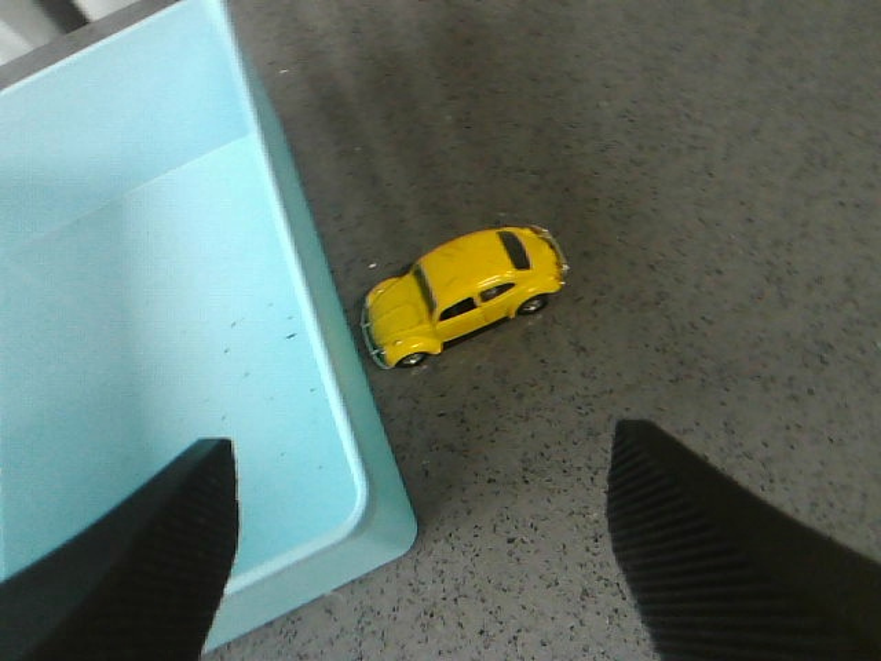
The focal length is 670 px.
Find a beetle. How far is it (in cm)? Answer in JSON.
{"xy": [465, 295], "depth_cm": 33.0}
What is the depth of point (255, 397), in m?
0.369
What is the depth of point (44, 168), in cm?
42.5
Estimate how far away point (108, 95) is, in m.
0.403
